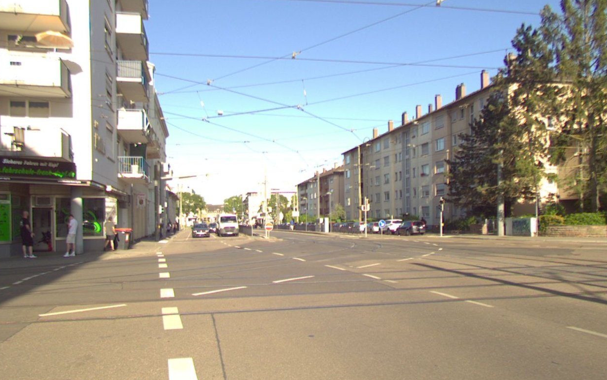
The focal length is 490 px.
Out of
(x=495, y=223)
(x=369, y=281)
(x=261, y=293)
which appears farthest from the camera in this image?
(x=495, y=223)

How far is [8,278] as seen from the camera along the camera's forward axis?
11869mm

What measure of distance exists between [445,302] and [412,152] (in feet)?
215

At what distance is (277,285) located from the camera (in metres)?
10.0

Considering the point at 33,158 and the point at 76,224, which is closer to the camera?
the point at 33,158

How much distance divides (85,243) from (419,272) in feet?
59.6

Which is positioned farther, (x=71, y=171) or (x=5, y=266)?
(x=71, y=171)

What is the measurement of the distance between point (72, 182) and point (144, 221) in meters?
25.6

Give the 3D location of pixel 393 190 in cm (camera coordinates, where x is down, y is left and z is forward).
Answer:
(14, -1393, 7767)

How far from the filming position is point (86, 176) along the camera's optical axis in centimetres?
2104

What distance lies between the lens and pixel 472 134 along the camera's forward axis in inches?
1910

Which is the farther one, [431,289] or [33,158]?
[33,158]

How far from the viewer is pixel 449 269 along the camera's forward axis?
41.8 feet

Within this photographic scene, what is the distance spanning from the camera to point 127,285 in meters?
10.3

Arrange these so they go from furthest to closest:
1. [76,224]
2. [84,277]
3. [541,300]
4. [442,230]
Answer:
1. [442,230]
2. [76,224]
3. [84,277]
4. [541,300]

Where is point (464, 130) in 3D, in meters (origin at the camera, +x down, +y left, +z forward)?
(-6.52, -18.27, 57.84)

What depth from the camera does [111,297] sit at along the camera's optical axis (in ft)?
28.6

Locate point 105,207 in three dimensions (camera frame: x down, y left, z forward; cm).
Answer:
(90, 1041, 2497)

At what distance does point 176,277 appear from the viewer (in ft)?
39.1

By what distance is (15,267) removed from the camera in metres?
15.7

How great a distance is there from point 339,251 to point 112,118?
1550 cm

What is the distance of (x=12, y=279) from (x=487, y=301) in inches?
428

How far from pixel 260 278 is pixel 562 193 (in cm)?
4688
